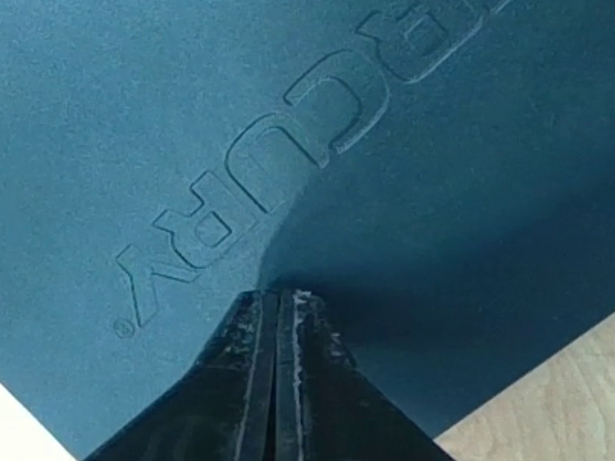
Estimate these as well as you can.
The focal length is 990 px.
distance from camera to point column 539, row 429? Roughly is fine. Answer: 18 cm
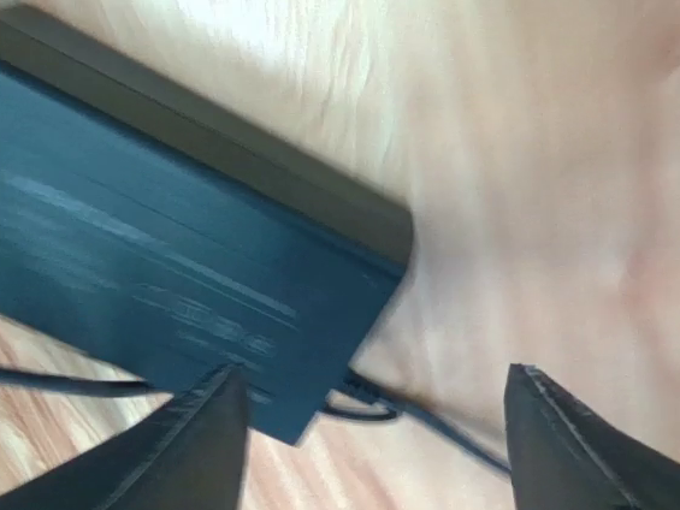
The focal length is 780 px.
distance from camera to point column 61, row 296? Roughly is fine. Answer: 19 cm
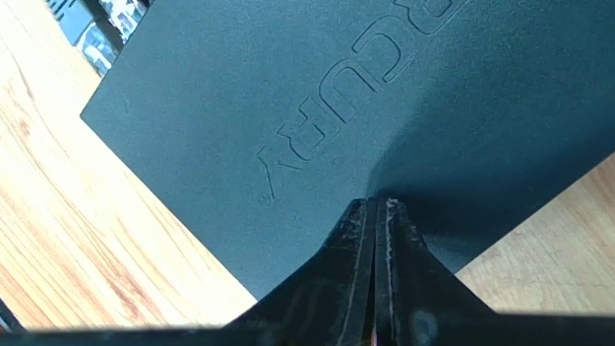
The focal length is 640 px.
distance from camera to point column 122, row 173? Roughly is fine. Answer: 22 cm
